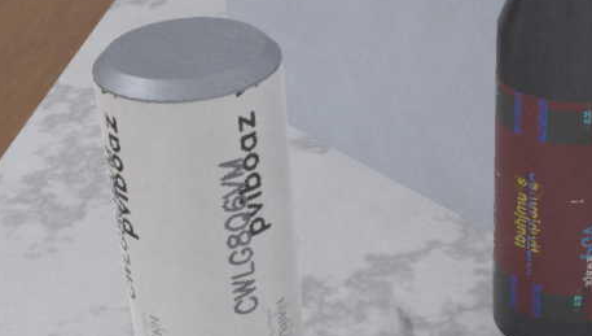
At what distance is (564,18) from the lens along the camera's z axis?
0.36m

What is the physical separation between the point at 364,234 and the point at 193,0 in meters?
0.30

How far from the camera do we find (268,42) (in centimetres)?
33.9

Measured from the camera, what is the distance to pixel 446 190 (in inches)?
20.00

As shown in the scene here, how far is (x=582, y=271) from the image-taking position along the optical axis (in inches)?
15.71

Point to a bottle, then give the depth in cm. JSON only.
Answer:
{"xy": [573, 120], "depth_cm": 37.3}

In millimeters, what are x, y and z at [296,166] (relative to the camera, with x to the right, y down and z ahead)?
(0, -1, 555)

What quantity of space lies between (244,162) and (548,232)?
0.12 meters

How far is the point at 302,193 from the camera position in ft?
1.75

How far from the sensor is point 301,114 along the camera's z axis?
0.58 meters

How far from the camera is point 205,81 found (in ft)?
1.04

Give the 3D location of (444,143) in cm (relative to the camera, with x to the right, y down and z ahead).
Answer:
(6.2, -1.0, 49.8)

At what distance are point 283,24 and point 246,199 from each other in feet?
0.80

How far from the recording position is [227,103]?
1.050 feet

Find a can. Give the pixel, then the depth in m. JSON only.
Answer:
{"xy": [207, 234], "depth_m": 0.336}
